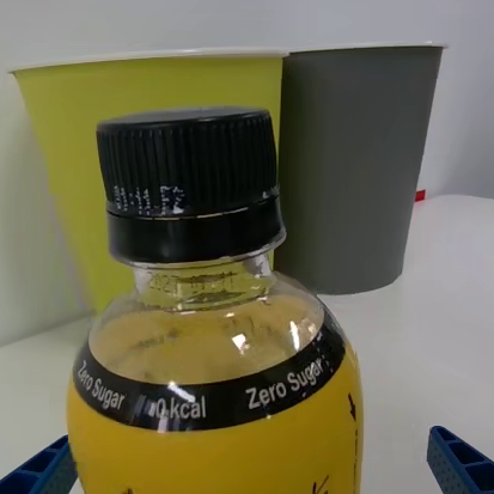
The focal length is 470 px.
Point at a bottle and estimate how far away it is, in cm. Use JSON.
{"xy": [217, 440], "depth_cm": 7.5}
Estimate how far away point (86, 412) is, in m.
0.08
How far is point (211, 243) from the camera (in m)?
0.07
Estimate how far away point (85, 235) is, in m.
0.35
